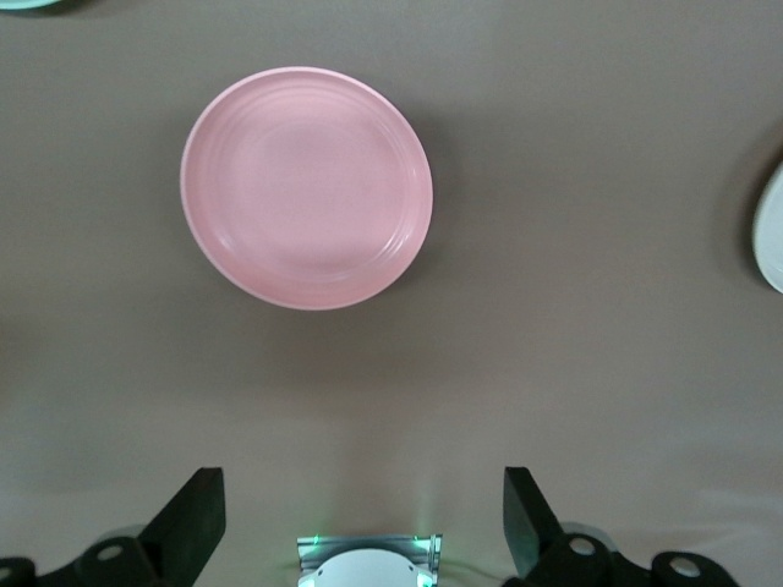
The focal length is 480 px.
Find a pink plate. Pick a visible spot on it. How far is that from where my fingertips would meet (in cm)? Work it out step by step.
Where the fingertips would meet: pixel (365, 478), depth ≈ 16.4 cm
Pink plate: pixel (306, 177), depth ≈ 39.1 cm
Forward = object depth - fingertip depth = 39.1 - 16.4 = 22.7 cm
Right of the fingertips ≈ -6.3 cm
Down from the fingertips ≈ -16.2 cm
Total distance = √(forward² + right² + down²) = √(22.7² + (-6.3)² + (-16.2)²) = 28.6 cm
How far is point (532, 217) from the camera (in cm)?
42.3
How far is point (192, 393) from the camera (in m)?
0.49
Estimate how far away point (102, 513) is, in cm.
57.6
